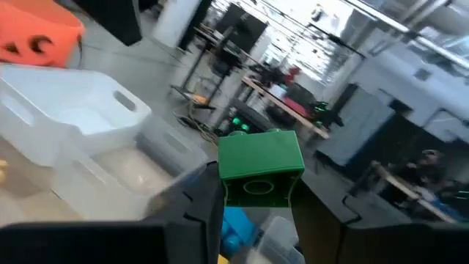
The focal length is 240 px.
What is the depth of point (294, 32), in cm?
413.7
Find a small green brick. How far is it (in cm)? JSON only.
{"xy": [261, 164], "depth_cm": 8.9}
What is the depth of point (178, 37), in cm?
516.2
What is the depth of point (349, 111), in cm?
382.8
